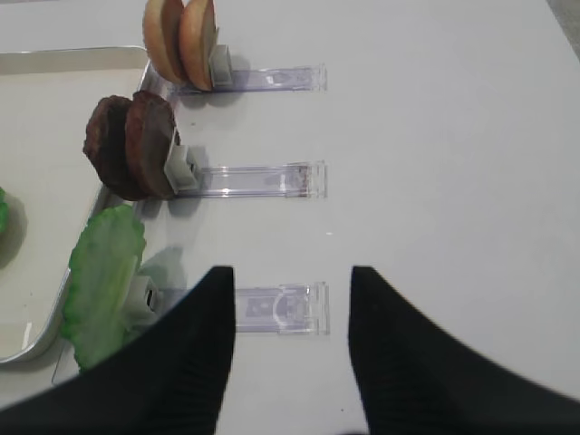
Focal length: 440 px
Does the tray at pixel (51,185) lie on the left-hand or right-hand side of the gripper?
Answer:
Left, no doubt.
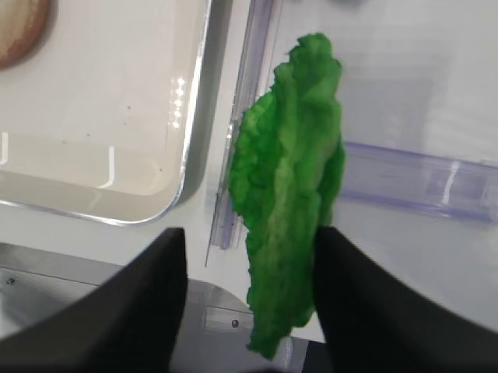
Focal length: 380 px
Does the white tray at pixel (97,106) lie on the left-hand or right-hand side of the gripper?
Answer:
Left, no doubt.
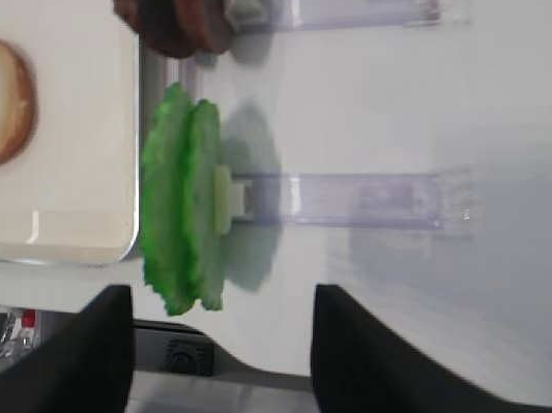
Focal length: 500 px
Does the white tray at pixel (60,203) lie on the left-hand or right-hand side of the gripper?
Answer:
Left, no doubt.
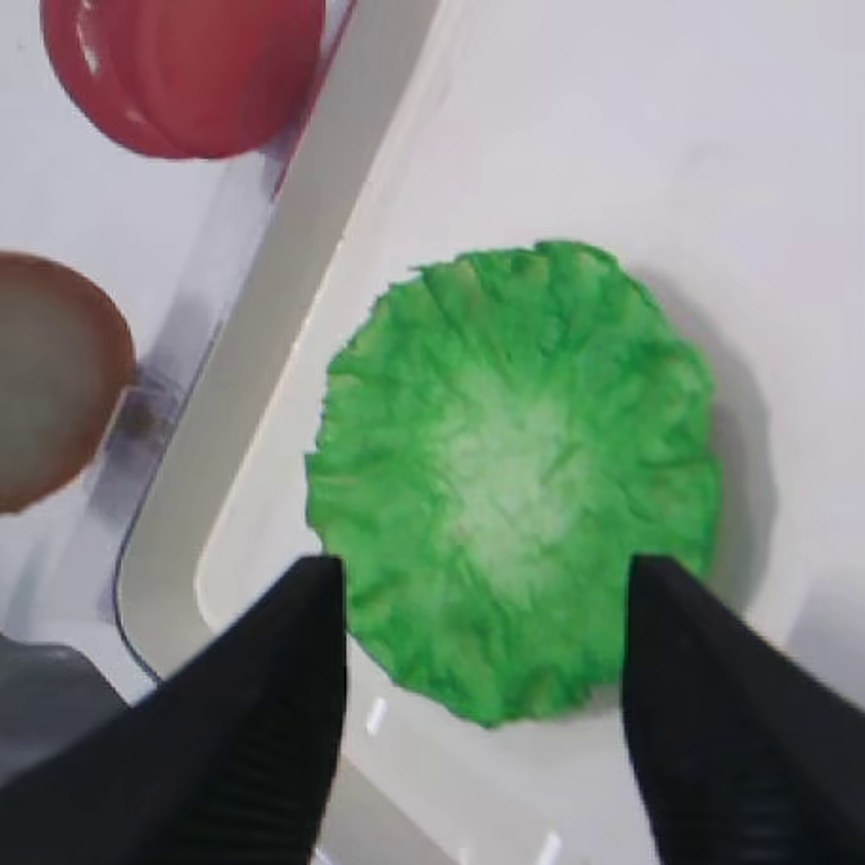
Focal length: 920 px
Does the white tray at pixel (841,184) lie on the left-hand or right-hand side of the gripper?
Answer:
Right, no doubt.
